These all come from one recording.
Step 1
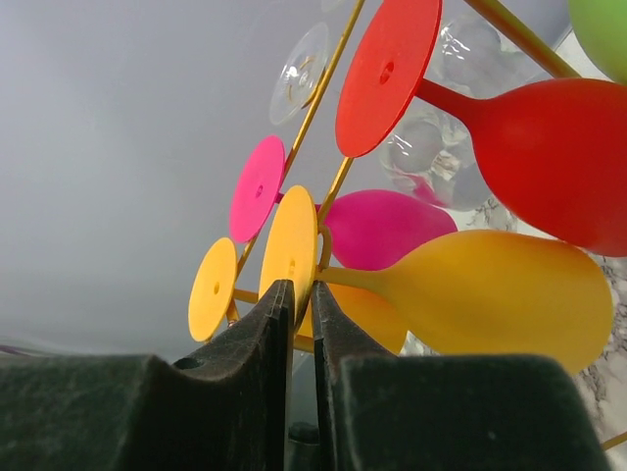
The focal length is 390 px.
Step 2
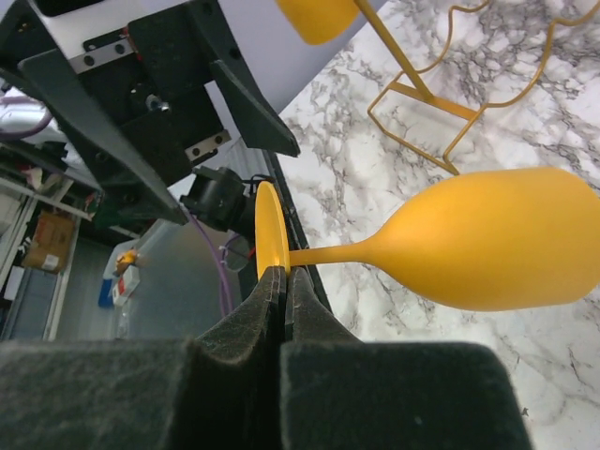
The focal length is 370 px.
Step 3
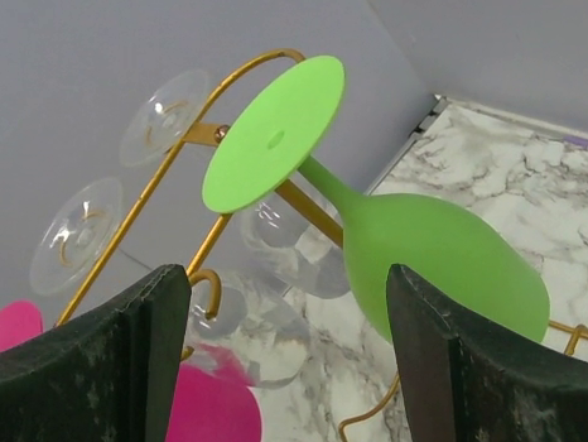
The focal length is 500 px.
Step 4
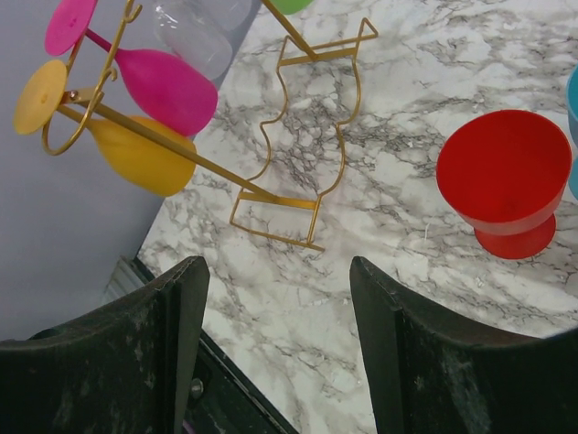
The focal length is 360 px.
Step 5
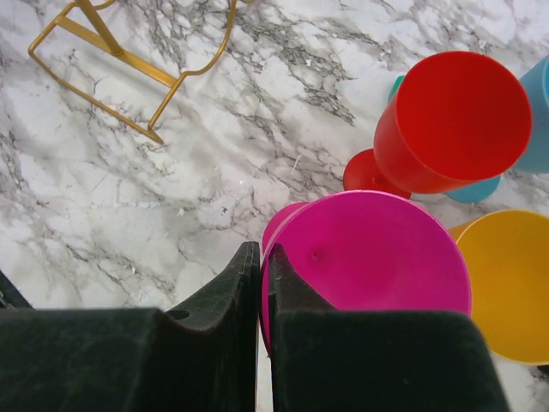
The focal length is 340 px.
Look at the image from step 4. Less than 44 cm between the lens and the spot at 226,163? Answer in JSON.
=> {"value": false}
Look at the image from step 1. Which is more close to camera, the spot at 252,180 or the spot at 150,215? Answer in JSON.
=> {"value": "spot at 252,180"}
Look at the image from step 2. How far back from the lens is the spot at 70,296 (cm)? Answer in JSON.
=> {"value_cm": 224.5}
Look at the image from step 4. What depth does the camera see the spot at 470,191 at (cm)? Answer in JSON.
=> {"value_cm": 27.3}
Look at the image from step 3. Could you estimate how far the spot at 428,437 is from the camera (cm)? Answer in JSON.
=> {"value_cm": 10.0}
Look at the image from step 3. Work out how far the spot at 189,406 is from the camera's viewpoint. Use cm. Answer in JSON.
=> {"value_cm": 29.7}
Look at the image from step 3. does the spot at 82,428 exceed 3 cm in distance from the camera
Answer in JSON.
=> {"value": true}
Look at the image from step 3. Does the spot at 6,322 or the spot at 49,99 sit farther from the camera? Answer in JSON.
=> {"value": "spot at 49,99"}
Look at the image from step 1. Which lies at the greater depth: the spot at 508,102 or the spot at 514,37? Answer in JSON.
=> {"value": "spot at 514,37"}
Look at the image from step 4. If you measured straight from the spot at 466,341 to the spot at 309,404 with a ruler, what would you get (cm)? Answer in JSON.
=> {"value_cm": 45.5}
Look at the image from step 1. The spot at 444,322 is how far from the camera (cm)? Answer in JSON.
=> {"value_cm": 16.9}
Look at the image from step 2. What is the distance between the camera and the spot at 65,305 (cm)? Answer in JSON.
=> {"value_cm": 217.8}
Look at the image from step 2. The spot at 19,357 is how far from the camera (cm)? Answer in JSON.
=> {"value_cm": 3.2}
